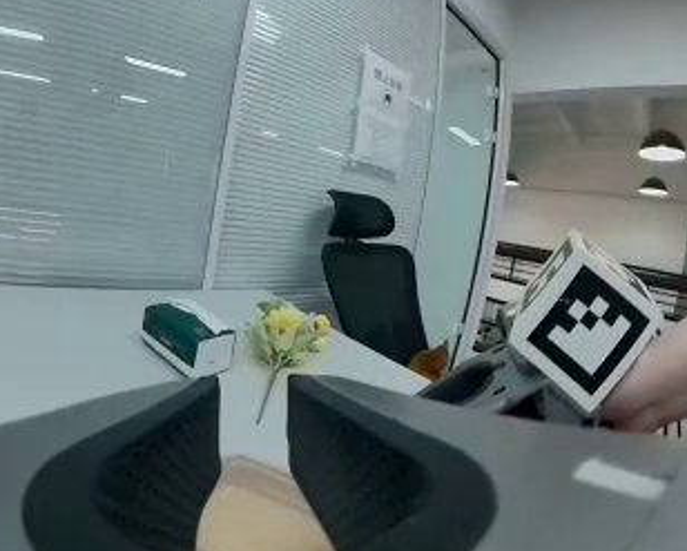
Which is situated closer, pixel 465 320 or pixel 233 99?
pixel 233 99

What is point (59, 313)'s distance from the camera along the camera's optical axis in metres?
0.53

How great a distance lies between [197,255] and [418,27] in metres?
1.51

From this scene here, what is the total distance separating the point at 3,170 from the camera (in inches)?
19.14

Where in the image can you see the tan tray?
(273, 536)

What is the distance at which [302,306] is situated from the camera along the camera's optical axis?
1275 mm

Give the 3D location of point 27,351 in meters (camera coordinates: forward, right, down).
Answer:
(0.383, -0.477, 0.144)

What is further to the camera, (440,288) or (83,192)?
(440,288)

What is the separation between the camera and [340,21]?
3.502 feet

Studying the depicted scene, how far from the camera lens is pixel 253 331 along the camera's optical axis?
0.65 m

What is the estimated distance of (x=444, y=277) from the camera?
7.041 feet

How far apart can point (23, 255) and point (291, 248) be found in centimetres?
82.3

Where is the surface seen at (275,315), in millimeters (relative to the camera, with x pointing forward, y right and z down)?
(635, -127, 78)

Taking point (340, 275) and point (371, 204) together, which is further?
point (371, 204)

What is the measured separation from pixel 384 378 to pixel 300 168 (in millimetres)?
748

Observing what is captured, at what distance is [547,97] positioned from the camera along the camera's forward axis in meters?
2.30

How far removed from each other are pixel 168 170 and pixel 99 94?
270 mm

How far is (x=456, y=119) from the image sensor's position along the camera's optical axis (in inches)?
74.19
